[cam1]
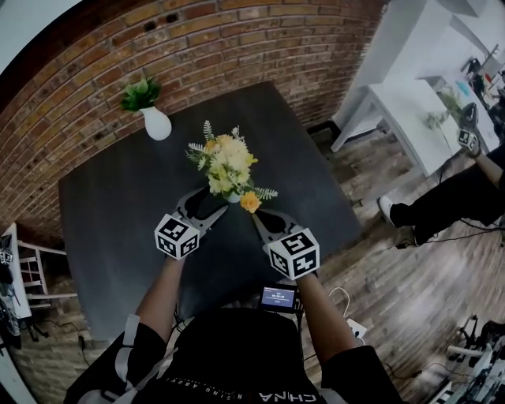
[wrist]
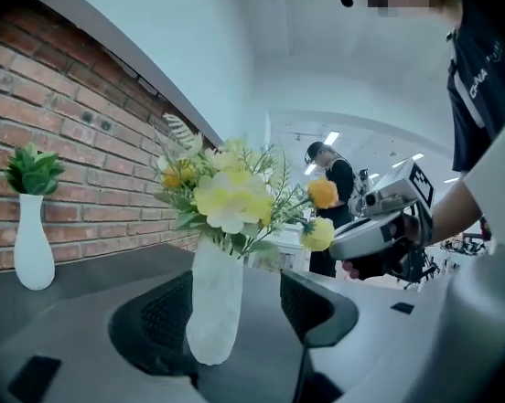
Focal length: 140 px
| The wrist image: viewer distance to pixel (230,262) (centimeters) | 14.7 |
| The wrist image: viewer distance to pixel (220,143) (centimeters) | 92.9 |
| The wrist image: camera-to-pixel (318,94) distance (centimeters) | 129.6 |
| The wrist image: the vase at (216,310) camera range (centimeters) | 13.5 |
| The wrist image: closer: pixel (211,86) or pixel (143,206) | pixel (143,206) |
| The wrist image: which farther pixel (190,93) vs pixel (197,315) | pixel (190,93) |
